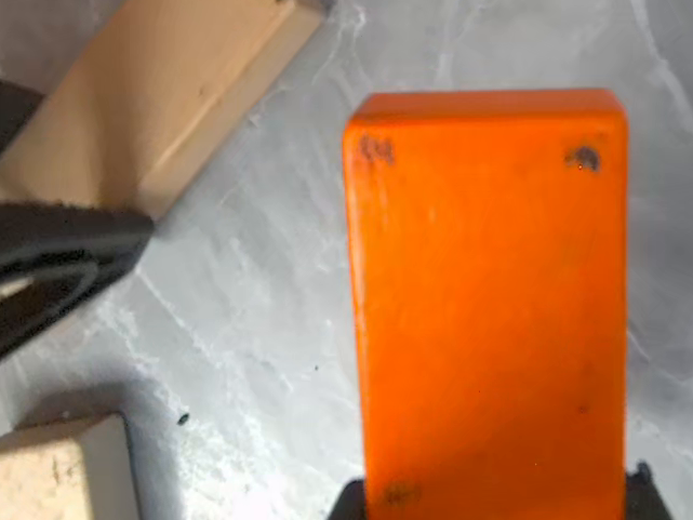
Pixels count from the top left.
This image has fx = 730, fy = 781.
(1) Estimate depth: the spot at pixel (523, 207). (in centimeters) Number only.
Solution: 7.9
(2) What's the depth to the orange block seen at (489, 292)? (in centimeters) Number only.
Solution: 8.3
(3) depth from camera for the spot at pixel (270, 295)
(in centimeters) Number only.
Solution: 16.6
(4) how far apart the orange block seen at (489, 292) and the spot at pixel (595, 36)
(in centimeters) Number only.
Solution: 7.7
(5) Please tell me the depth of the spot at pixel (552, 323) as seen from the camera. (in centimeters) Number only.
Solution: 8.2
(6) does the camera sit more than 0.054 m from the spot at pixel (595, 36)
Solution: Yep
